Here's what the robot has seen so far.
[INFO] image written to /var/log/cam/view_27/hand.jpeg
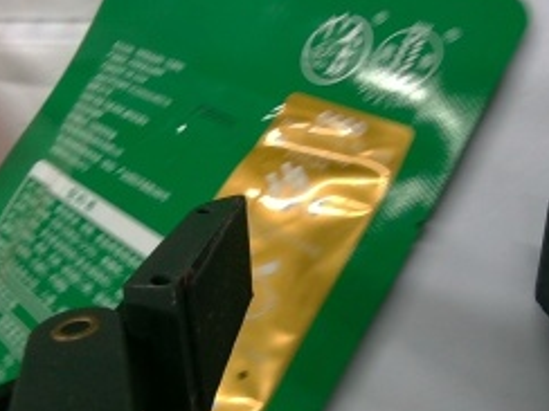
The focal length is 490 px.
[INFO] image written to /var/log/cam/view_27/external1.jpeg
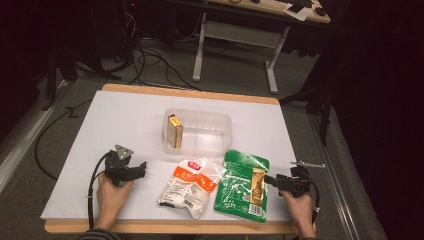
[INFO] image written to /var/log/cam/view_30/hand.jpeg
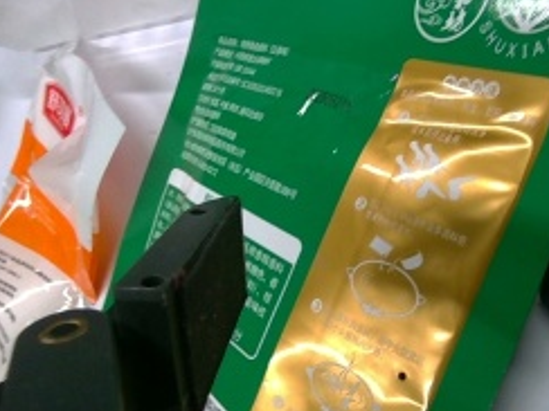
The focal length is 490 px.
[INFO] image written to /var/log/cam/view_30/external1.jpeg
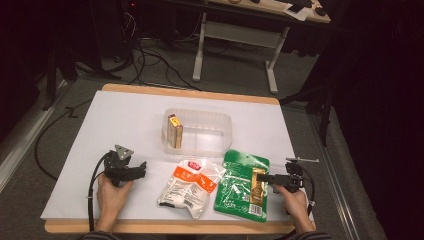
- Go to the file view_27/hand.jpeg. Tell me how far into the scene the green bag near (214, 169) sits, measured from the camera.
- 146 millimeters
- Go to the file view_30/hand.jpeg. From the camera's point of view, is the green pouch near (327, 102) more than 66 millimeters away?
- yes
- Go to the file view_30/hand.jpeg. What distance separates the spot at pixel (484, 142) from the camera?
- 105 millimeters
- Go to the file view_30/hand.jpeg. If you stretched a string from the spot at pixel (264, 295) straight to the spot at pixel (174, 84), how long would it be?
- 119 millimeters
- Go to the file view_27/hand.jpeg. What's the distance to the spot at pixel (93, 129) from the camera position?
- 180 millimeters
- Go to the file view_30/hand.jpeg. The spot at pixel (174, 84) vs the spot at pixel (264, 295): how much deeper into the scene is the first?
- 81 millimeters
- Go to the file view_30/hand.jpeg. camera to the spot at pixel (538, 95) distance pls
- 98 millimeters
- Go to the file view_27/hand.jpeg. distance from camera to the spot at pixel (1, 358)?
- 159 millimeters
